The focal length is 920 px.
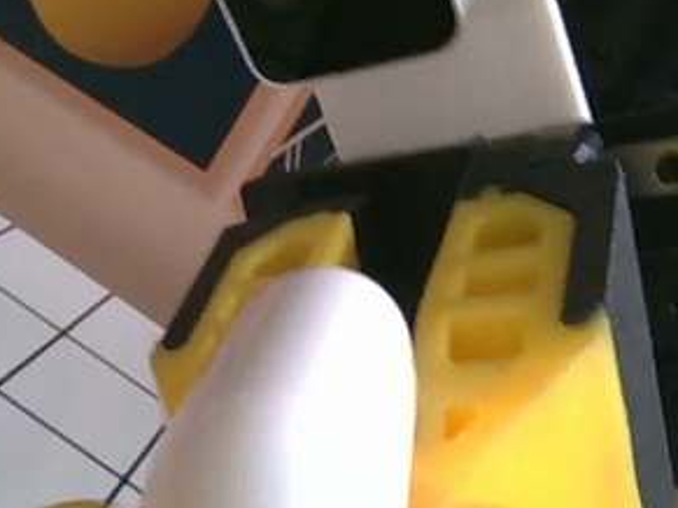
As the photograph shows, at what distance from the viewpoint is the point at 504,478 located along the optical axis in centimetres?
10.8

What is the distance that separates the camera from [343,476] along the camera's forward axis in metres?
0.075

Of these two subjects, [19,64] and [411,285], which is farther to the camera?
[19,64]

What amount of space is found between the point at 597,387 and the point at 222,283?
0.209ft

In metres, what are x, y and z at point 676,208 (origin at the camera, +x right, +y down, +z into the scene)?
(0.061, -0.008, 0.172)

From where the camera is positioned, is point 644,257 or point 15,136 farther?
point 15,136

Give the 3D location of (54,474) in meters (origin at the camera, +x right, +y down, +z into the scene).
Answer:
(-0.167, 0.129, 0.533)

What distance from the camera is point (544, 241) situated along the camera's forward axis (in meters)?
0.136

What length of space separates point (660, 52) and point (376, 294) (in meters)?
0.147

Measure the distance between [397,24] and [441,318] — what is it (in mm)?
64

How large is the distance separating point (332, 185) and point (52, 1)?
65.5cm

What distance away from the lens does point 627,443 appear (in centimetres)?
12.6

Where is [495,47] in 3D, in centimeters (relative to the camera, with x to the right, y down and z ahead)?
(2.8, -3.8, 17.0)

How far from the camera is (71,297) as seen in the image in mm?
704

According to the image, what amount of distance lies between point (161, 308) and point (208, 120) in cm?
17.4

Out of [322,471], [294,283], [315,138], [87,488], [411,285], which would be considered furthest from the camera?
[315,138]

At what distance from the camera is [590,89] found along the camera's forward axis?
225 mm

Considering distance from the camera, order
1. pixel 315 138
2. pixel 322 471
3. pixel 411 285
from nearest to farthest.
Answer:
pixel 322 471 < pixel 411 285 < pixel 315 138

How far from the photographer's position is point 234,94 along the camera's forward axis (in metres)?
0.757

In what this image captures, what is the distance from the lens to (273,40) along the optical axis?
174 millimetres

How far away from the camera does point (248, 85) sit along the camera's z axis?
29.70 inches
